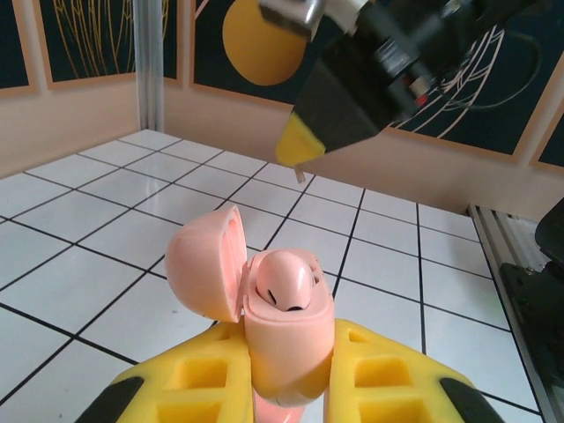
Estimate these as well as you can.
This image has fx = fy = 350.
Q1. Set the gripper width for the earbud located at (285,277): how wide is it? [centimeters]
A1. 1.3 cm

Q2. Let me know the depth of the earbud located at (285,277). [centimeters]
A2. 7.4 cm

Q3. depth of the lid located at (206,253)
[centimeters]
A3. 7.1 cm

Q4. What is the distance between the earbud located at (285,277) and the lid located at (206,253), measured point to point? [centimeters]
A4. 1.7 cm

